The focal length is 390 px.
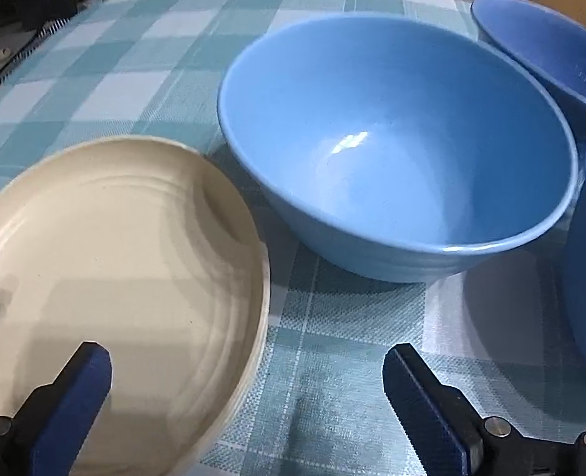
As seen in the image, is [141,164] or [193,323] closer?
[193,323]

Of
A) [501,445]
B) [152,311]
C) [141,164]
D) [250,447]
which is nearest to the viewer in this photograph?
[501,445]

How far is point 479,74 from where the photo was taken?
0.206m

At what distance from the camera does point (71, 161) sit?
0.828ft

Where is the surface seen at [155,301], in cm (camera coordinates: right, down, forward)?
(-7.8, 3.7, 20.7)

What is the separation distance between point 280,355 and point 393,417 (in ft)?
0.223

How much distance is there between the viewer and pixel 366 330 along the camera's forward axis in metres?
0.200

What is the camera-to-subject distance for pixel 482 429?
0.071 meters

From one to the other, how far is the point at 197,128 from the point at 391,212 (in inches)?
6.80

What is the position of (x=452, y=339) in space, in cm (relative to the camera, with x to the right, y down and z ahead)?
(9.0, 5.5, 19.5)

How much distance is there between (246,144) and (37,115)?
1.058 feet

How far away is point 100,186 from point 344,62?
0.193 meters

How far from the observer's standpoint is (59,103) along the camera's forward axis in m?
0.344

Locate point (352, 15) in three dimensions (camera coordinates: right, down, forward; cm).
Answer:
(4.1, -13.9, 21.0)

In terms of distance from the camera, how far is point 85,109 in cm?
33.3

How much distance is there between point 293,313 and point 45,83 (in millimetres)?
416

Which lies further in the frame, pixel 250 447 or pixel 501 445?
pixel 250 447

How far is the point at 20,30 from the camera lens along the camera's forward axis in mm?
1665

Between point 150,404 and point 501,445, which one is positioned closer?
point 501,445

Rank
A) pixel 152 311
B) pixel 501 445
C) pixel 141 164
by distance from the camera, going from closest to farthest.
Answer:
1. pixel 501 445
2. pixel 152 311
3. pixel 141 164

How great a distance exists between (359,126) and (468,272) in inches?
4.69

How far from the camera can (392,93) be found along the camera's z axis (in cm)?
24.0

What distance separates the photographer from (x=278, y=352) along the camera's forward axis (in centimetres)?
19.5
